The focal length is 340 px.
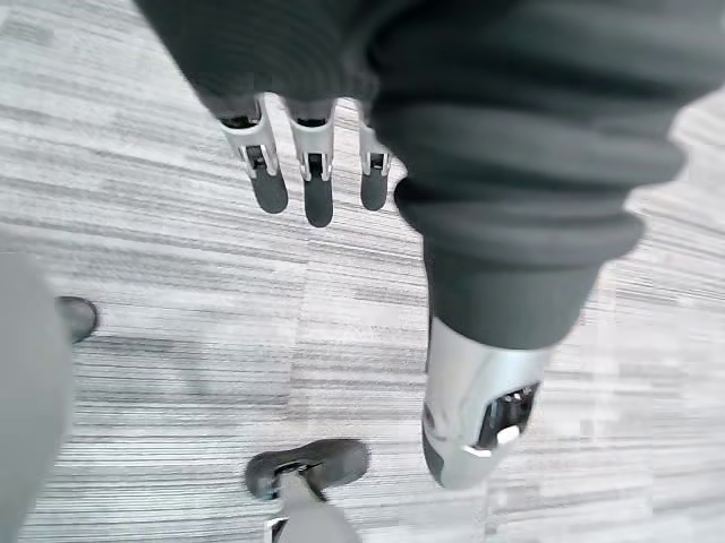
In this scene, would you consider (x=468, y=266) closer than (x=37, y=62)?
Yes

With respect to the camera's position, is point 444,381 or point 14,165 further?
point 14,165

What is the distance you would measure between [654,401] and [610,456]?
18.1 centimetres

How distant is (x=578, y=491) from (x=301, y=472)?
0.570 meters

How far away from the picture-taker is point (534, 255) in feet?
0.203

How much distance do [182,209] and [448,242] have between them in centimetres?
54.3

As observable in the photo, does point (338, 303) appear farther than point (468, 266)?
Yes

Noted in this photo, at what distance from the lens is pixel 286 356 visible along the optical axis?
21.11 inches

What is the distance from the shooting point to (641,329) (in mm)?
792

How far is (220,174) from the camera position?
0.529 m

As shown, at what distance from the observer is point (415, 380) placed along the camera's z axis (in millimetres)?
600

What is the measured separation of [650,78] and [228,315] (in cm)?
54.0

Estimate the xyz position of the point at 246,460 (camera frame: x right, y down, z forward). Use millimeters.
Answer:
(-184, 266, 506)

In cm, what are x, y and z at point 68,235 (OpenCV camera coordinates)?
(-40.7, -6.1, 46.1)

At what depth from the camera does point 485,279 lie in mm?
66

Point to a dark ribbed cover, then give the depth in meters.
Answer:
(509, 146), 0.052 meters

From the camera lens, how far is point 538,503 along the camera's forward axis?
0.660m

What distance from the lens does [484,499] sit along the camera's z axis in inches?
24.59
